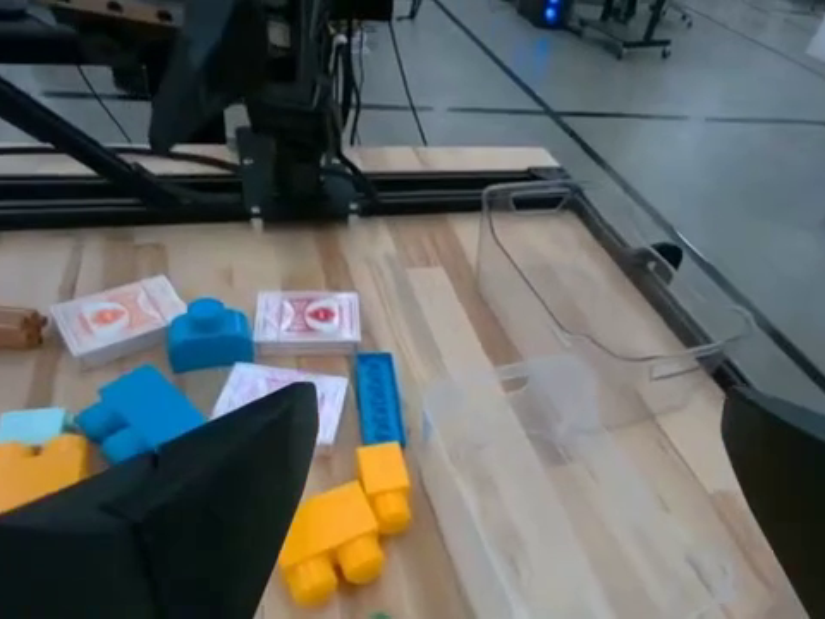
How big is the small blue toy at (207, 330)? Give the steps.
Physical size ≈ 5.9 cm
Opposite edges: (203, 298), (213, 367)
Size in pixels = √((213 - 203)² + (367 - 298)²) = 70 px
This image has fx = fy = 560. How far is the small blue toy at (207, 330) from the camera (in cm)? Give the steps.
Distance from the camera = focal length × physical size / size in pixels = 560 × 5.9 / 70 = 47.2 cm
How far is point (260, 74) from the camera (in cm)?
27.7
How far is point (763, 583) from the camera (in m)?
0.418
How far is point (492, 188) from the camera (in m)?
0.582
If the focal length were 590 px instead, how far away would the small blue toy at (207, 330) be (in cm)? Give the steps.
Distance from the camera = focal length × physical size / size in pixels = 590 × 5.9 / 70 = 49.7 cm
